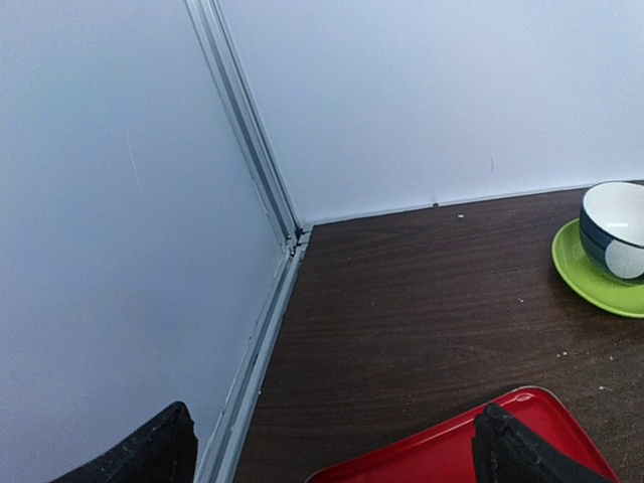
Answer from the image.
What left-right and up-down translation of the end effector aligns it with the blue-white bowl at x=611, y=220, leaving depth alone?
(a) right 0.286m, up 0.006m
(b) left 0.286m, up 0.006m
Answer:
a
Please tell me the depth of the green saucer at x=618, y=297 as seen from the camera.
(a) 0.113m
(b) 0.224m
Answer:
b
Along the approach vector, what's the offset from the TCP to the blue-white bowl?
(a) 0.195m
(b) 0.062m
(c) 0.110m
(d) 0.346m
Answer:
a
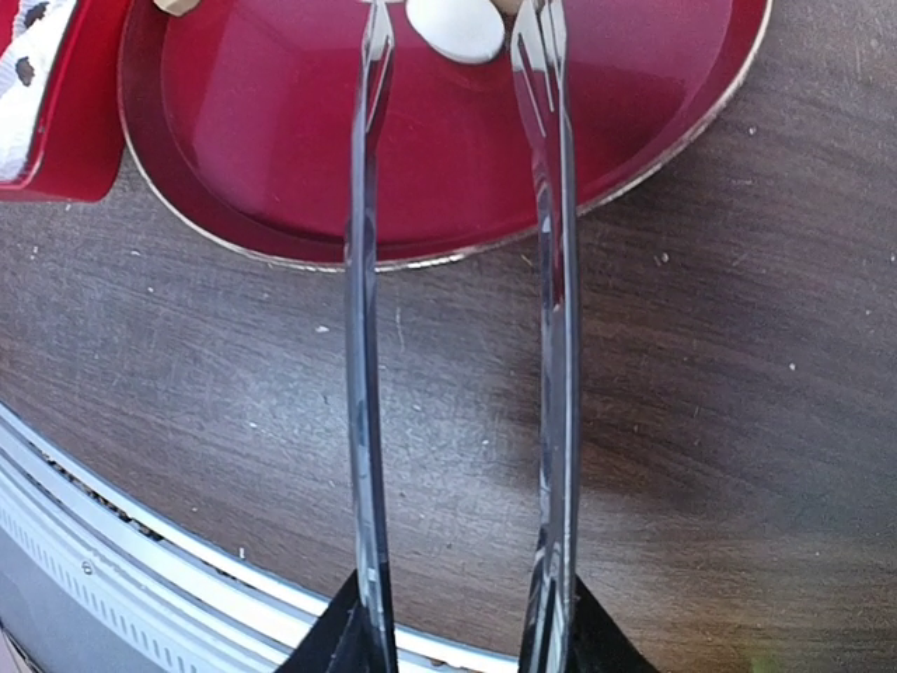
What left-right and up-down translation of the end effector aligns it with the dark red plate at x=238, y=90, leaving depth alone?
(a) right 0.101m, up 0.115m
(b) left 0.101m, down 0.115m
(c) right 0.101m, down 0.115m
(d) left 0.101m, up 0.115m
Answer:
d
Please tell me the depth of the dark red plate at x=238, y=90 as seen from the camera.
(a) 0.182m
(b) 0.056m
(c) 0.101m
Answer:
a
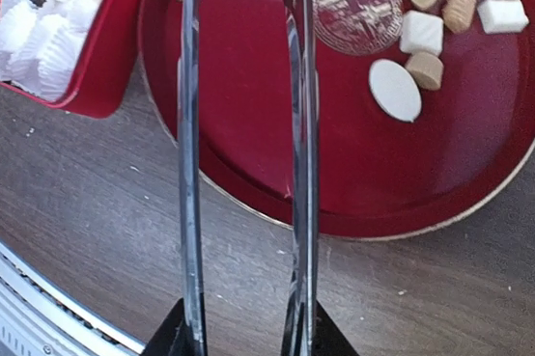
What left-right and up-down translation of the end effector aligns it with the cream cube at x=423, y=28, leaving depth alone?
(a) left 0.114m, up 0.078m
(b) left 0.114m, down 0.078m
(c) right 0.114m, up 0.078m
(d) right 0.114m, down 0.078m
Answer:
c
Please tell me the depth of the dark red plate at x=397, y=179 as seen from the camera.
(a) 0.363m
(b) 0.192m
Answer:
b
